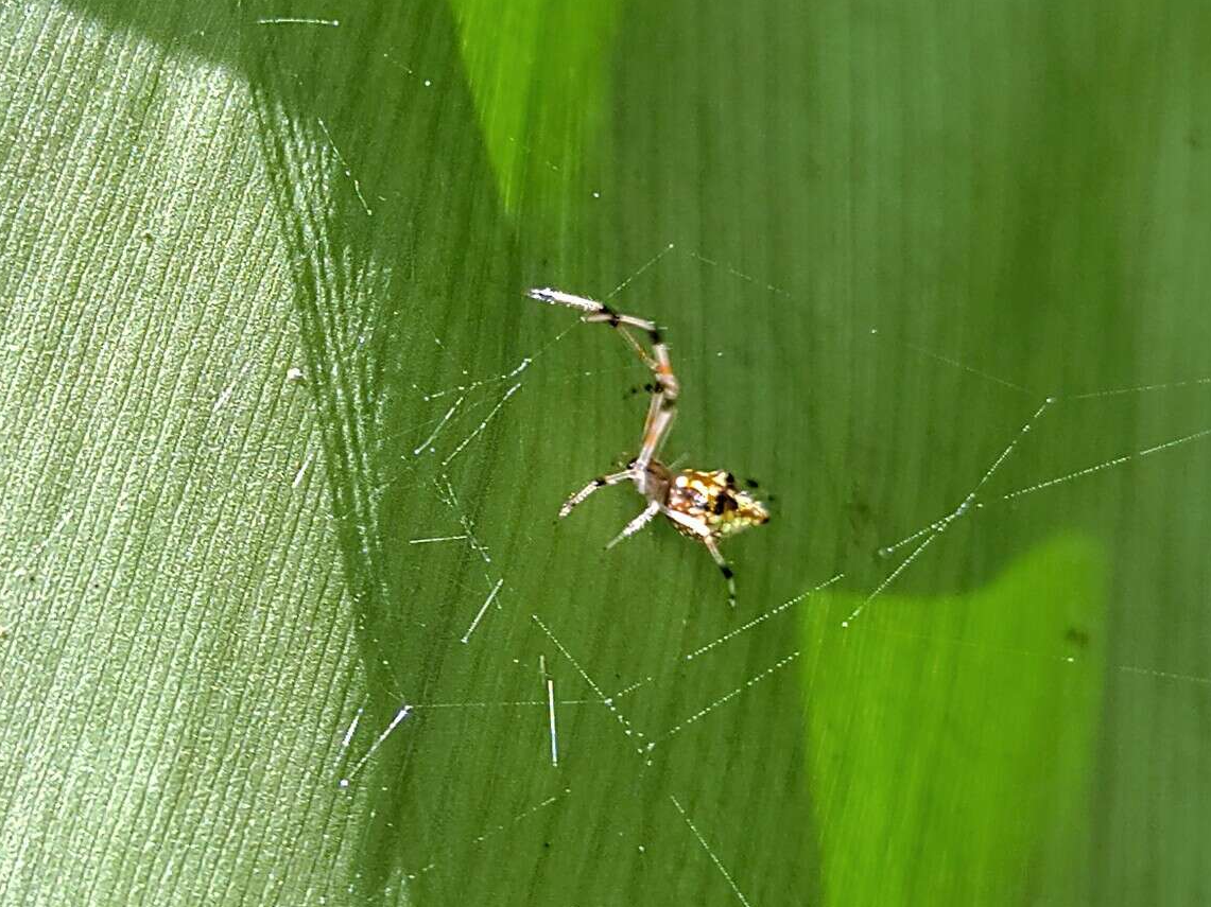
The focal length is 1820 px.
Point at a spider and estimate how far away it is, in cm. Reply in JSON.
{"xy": [646, 467], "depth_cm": 6.3}
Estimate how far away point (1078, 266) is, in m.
0.069
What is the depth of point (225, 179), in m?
0.060
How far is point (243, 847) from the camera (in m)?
0.058
